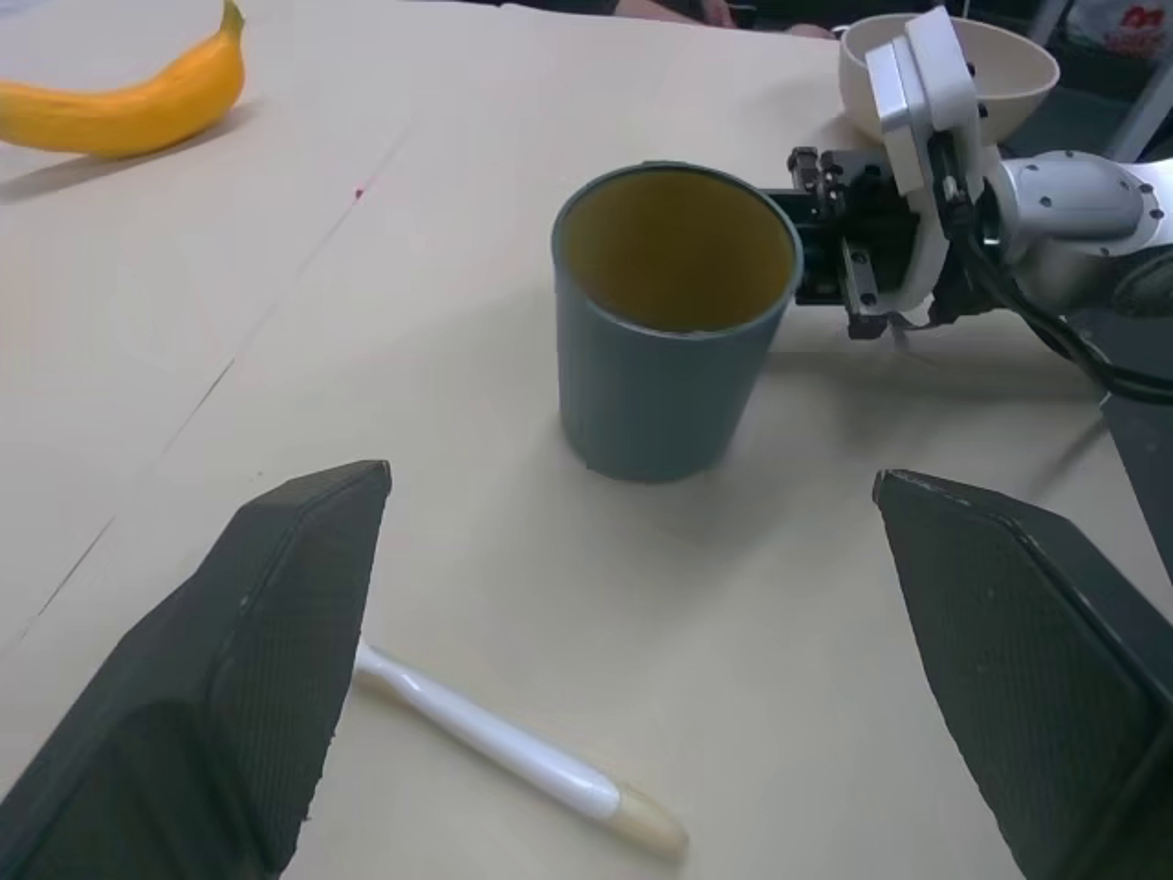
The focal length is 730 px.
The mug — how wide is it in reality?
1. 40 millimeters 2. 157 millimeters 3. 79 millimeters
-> 3. 79 millimeters
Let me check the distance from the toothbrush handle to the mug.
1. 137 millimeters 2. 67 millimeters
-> 1. 137 millimeters
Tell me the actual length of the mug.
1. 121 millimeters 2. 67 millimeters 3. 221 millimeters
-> 1. 121 millimeters
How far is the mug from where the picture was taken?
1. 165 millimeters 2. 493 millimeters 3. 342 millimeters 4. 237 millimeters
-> 4. 237 millimeters
